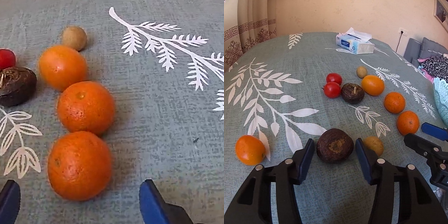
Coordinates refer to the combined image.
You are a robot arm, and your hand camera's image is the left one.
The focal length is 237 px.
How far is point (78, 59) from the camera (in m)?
0.182
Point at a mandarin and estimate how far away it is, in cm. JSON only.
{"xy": [79, 166], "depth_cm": 11.8}
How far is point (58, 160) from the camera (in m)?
0.123
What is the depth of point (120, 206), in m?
0.130
